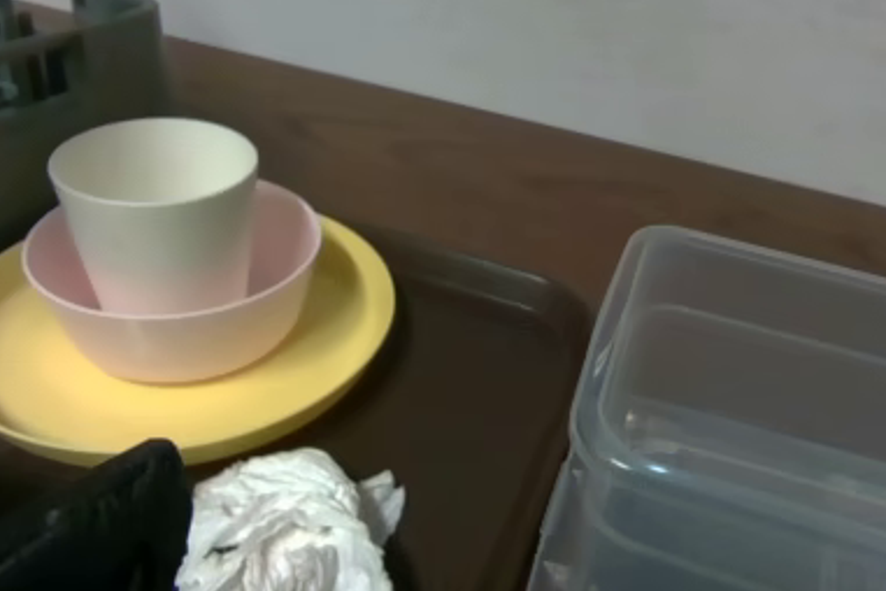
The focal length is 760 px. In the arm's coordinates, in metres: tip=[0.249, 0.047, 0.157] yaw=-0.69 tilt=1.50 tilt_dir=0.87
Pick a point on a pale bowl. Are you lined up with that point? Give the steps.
Pale bowl: at (175, 350)
Spot straight below the gripper: below the image
Offset right in the image ≈ -0.137 m
Offset up in the image ≈ 0.169 m
Image right, in the arm's axes = (cos(yaw), sin(yaw)) = (cos(-0.69), sin(-0.69)) = (0.771, -0.637)
Image up, in the arm's axes = (-sin(yaw), cos(yaw)) = (0.637, 0.771)
Move = offset right × image right + offset up × image up = -0.137 × (0.771, -0.637) + 0.169 × (0.637, 0.771) = (0.002, 0.218) m
Goal = tip + move = (0.249, 0.047) + (0.002, 0.218) = (0.251, 0.265) m
Length of the move = √(0.002² + 0.218²) = 0.218 m
Lined up (within 0.02 m)? 0.218 ≥ 0.02, so no
